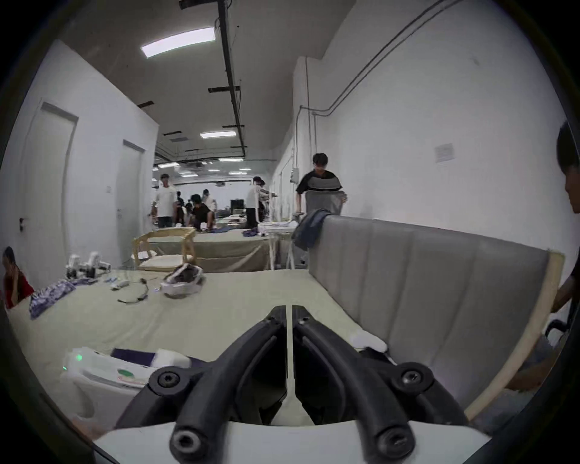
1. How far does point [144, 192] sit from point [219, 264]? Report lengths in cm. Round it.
About 275 cm
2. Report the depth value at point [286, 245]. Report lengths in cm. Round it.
About 225 cm
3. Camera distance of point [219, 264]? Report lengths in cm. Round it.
About 204 cm
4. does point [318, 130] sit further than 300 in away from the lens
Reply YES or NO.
NO
